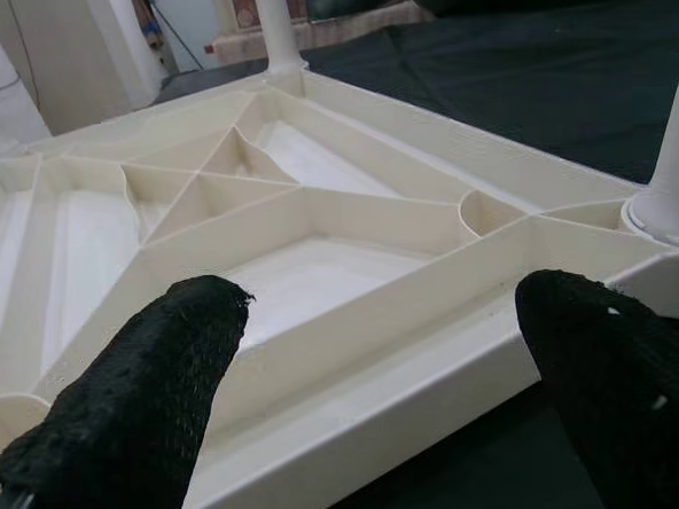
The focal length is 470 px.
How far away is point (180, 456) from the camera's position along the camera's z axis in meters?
0.072

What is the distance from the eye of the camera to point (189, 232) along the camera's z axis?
0.796ft

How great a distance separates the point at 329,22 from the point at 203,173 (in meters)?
0.785

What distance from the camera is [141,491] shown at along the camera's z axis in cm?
6.3

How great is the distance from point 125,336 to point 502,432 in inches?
5.17

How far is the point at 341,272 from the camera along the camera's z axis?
0.793 feet

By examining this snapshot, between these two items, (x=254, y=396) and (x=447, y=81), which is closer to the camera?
(x=254, y=396)

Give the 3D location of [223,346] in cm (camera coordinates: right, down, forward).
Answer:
(-2.2, 1.8, 9.1)

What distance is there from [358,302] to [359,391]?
0.033 m

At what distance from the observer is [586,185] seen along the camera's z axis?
21.9cm

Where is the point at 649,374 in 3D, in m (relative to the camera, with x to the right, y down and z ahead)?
(0.042, 0.016, 0.062)

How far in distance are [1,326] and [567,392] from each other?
0.207 m

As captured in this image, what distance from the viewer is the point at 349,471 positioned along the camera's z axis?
0.455 feet

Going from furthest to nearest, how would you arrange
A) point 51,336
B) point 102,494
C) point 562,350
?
1. point 51,336
2. point 562,350
3. point 102,494

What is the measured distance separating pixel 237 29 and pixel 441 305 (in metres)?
0.995

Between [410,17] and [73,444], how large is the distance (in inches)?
40.18

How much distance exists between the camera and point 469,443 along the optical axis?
6.16 inches

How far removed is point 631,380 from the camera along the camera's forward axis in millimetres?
65

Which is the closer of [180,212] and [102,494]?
[102,494]

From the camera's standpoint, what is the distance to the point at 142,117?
0.457 m

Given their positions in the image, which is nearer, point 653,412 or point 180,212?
point 653,412

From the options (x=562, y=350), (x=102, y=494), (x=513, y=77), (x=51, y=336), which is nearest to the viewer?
(x=102, y=494)

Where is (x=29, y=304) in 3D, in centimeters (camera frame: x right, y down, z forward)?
(-14.9, 2.4, 22.6)
